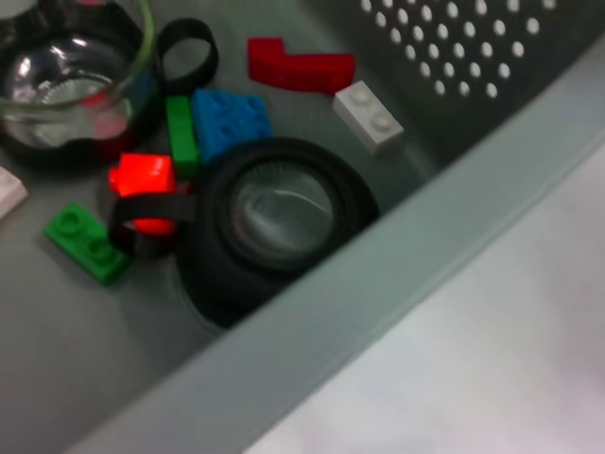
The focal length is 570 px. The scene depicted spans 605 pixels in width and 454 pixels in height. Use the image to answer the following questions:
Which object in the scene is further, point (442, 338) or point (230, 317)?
point (442, 338)

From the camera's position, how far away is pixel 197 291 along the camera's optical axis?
7.73 inches

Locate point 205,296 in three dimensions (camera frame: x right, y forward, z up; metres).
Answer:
(-0.030, 0.194, -0.022)

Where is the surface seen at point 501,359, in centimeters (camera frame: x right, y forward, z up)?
(8.1, 23.0, -5.1)

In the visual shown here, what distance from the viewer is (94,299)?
0.735 ft

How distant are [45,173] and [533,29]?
0.20 m

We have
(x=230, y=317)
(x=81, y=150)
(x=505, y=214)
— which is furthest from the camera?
(x=81, y=150)

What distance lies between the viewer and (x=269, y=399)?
0.06 metres

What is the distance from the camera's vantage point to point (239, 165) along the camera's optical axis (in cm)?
19.7

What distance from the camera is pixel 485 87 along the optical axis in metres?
0.22

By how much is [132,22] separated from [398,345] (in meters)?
0.17

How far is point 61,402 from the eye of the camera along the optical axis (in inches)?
8.17

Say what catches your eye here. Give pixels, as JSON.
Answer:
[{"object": "dark-rimmed glass teacup", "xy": [275, 213]}]

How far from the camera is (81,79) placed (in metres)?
0.26

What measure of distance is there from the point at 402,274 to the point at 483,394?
0.17 m

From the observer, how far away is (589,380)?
230 mm

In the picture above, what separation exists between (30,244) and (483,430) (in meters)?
0.19
